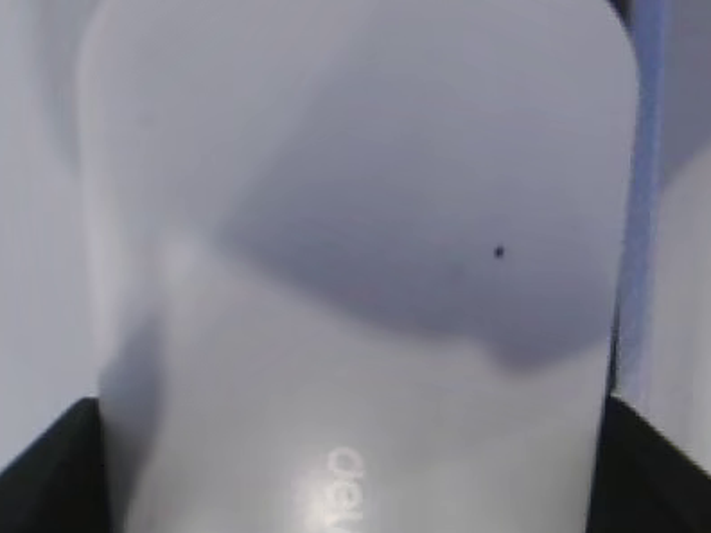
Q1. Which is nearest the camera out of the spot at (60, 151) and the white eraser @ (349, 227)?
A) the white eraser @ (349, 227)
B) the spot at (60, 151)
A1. A

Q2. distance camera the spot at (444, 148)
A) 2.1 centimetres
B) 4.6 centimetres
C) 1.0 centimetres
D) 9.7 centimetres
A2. D

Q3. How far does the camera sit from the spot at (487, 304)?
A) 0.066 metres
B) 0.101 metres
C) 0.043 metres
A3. B

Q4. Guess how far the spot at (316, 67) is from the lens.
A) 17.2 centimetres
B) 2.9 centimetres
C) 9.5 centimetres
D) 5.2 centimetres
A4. C

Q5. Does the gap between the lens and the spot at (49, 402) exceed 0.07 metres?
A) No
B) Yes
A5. B

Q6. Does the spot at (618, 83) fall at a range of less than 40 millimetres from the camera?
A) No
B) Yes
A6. A

